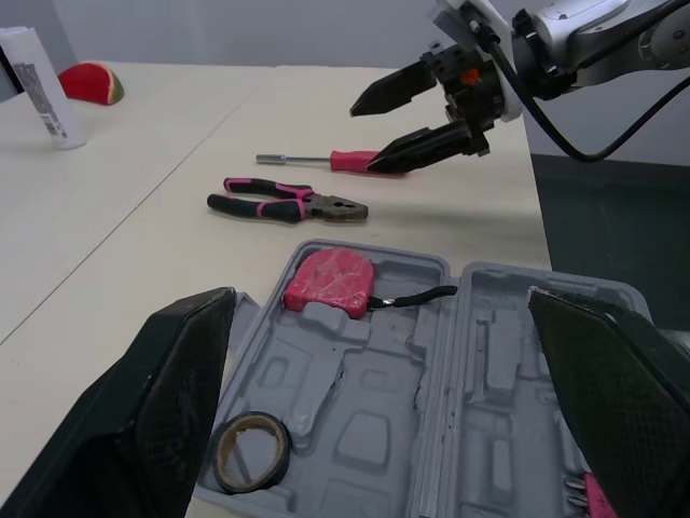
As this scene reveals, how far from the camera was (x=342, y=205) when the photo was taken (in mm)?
398

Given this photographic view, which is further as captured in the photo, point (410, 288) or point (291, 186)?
point (291, 186)

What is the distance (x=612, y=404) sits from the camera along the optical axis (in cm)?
7.1

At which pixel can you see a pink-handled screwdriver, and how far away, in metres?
[322,162], 0.475 metres

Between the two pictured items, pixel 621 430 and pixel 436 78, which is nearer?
pixel 621 430

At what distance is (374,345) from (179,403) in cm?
22.1

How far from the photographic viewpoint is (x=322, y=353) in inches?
10.91

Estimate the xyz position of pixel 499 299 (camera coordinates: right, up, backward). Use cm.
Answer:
(11.1, -3.0, -31.1)

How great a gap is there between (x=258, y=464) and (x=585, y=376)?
192 millimetres

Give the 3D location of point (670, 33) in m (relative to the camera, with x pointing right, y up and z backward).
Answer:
(0.191, 0.133, -0.250)

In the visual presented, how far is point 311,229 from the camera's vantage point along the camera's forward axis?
1.286 ft

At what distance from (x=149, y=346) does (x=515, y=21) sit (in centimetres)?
30.9

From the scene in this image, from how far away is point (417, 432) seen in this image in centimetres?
22.7

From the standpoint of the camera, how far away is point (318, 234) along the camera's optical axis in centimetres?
38.6

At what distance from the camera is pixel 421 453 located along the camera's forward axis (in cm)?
21.4

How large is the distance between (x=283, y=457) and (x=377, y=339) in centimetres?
9.7

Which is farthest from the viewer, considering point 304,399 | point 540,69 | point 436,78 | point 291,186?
point 291,186

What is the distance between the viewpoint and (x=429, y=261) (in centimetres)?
32.3
